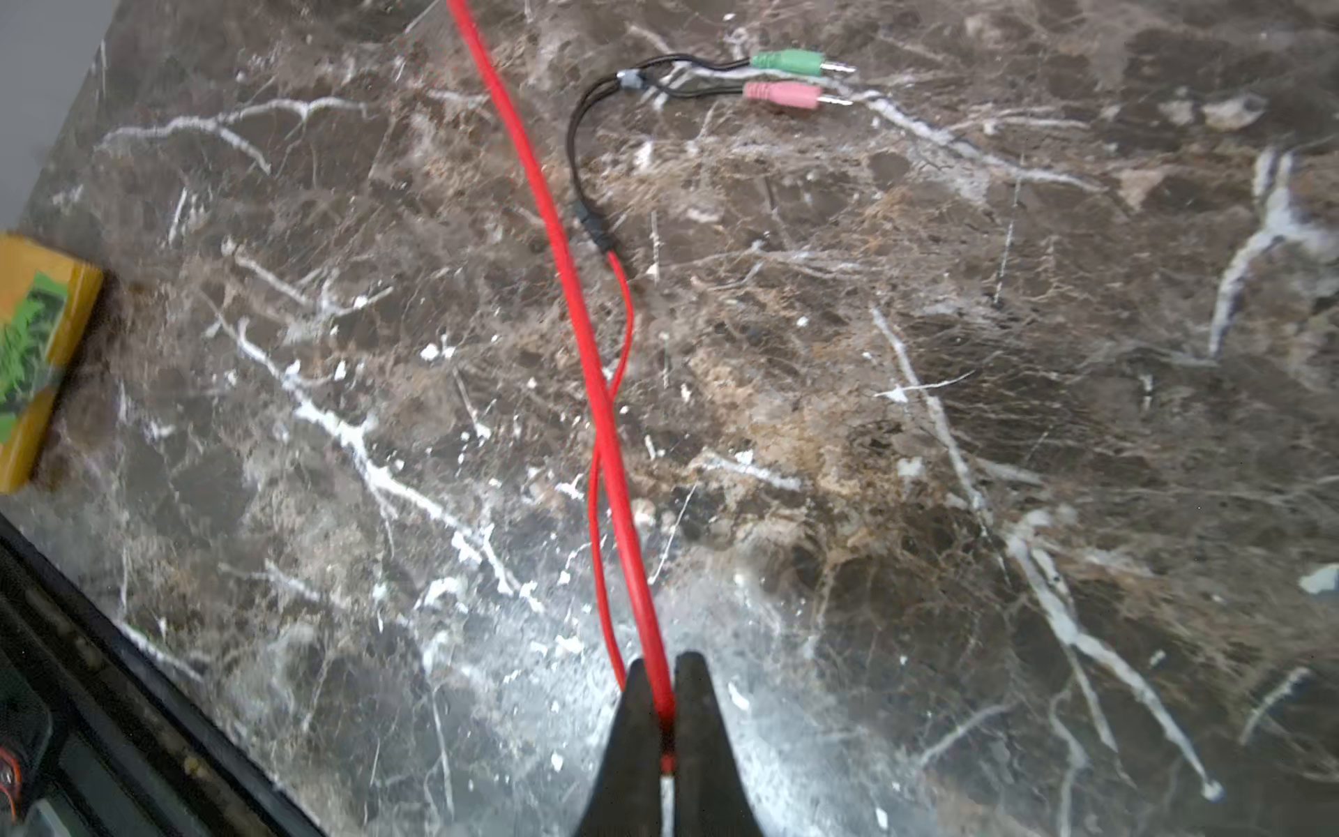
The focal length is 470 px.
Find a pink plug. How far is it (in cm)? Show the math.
Location: (788, 94)
Endpoints: (744, 88), (850, 101)
Size in the image = sqrt((850 - 744)^2 + (101 - 88)^2) = 107 px
Real size: about 4.9 cm
Distance = focal length * real size / size in the image = 470 * 4.9 / 107 = 21.5 cm
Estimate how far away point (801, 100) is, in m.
0.213
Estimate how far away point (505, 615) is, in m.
0.214
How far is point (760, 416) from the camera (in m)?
0.196
